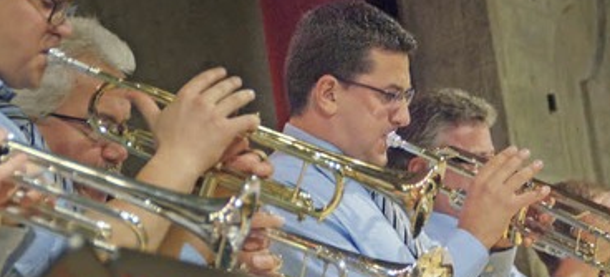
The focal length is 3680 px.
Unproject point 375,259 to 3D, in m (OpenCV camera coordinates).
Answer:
(0.17, 0.30, 8.96)

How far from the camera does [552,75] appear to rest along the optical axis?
16229 mm

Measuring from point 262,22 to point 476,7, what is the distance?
0.96 meters

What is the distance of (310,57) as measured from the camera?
10614 mm

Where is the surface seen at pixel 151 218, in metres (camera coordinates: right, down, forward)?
(-0.29, 0.15, 6.89)

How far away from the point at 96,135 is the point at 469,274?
3.41 ft

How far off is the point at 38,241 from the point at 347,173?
247 centimetres

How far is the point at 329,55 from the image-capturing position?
10505 millimetres

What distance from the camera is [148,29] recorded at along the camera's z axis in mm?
16042

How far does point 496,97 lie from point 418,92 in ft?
1.08

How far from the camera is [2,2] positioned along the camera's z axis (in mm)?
7672

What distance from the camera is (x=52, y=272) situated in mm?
5294

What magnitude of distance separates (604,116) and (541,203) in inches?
238

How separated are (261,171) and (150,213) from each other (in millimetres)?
1186

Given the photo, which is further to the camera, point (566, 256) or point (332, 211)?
point (566, 256)

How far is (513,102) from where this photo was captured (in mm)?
15380

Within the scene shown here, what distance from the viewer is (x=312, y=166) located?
9666mm

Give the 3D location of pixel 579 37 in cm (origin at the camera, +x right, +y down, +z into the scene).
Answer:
(126, -47, 1697)

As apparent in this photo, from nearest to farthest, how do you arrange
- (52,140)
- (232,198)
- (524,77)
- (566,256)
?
1. (232,198)
2. (52,140)
3. (566,256)
4. (524,77)

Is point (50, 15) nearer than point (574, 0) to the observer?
Yes

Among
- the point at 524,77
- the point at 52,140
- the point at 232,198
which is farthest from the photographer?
the point at 524,77

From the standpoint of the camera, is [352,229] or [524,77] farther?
[524,77]

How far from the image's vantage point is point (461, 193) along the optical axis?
10.7 metres
